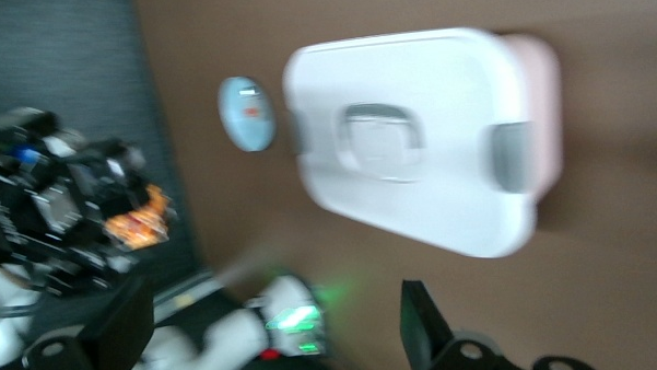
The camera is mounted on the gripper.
Give me the in-plane correction for aiming the gripper at the box seen at 417,139. Give it in centimetres. Answer in JSON. Use signs: + is right and up.
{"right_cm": 13.0, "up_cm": 2.1}

Need to know: does aligning with the switch seen at 138,216 require a leftward move of the jaws? Answer in JSON.
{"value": true}

